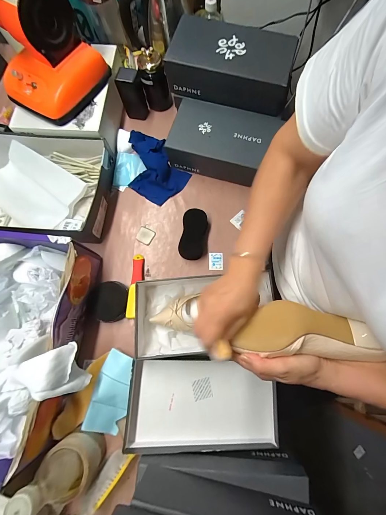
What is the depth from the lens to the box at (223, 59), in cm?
62.0
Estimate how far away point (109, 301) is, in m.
0.550
